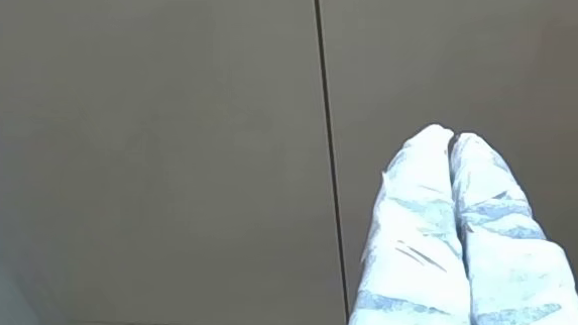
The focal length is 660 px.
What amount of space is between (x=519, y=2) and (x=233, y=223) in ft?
1.833

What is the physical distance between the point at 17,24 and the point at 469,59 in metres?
0.565

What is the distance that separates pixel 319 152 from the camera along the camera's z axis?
926 millimetres

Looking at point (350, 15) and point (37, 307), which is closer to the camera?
point (350, 15)

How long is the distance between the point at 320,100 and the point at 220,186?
23.2 centimetres

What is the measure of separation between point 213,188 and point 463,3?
472mm

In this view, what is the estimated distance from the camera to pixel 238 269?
113.0 centimetres

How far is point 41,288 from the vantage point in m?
1.269

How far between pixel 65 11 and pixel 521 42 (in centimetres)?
55.4

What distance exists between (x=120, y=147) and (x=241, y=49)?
264 millimetres

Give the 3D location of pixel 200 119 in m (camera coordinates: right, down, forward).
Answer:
(-0.117, -0.058, 0.928)

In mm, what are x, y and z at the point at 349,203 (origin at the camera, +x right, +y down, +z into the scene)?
(92, 61, 973)

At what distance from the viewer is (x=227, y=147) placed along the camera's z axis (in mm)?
955

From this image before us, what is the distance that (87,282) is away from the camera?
1.230m

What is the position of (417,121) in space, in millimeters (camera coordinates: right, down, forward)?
(163, -52, 820)

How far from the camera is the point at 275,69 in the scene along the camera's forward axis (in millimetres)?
850

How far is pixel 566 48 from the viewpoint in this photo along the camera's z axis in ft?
2.390

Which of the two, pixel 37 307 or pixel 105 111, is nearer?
pixel 105 111

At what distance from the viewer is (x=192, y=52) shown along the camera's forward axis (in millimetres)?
861

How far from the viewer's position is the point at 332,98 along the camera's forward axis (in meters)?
0.856

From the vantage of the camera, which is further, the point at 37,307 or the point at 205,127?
the point at 37,307
